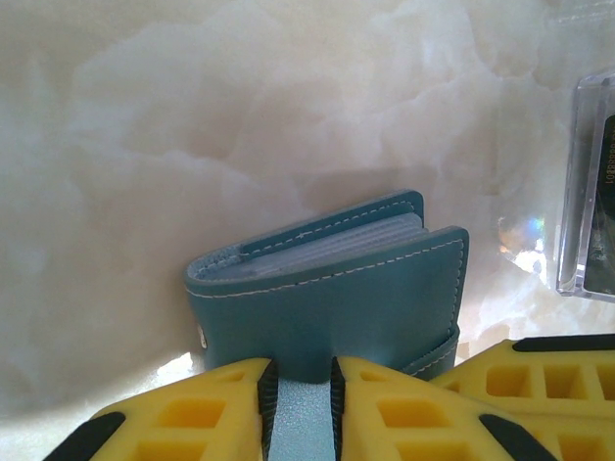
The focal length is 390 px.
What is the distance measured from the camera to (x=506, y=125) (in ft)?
0.462

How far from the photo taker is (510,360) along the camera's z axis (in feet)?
0.332

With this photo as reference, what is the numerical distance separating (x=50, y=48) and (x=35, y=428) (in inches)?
3.13

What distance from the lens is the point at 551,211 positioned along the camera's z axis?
175 mm

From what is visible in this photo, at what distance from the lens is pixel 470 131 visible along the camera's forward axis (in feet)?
0.432

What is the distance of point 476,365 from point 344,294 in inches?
1.76

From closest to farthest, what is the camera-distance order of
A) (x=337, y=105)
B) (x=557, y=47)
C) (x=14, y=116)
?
(x=14, y=116), (x=337, y=105), (x=557, y=47)

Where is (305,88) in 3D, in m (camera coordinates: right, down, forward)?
(-0.001, -0.035, 0.096)

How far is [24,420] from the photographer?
0.268 ft

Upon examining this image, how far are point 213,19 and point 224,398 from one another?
0.249 feet

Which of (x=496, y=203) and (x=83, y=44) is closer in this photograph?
(x=83, y=44)

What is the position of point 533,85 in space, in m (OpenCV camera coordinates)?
(0.083, -0.054, 0.143)

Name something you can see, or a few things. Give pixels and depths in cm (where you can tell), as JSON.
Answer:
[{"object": "clear plastic tray", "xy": [579, 191]}, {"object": "dark card", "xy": [608, 211], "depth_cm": 17.1}, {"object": "teal card holder", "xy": [354, 299], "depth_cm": 9.3}]

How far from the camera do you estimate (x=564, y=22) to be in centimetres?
14.2

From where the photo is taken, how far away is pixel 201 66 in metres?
0.082

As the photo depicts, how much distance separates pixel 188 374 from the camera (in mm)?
100

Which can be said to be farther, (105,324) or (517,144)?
(517,144)

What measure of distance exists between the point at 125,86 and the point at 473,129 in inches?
4.29
